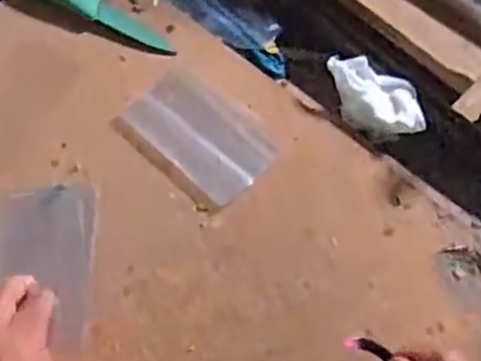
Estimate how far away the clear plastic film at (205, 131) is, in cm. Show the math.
Endpoints: (144, 90), (250, 185)
Actual size ≈ 10.6 cm
Apparent size = √((250 - 144)² + (185 - 90)²) = 142 px
Focal length ≈ 720 px
Distance from the camera = focal length · actual size / apparent size = 720 · 10.6 / 142 = 53.7 cm
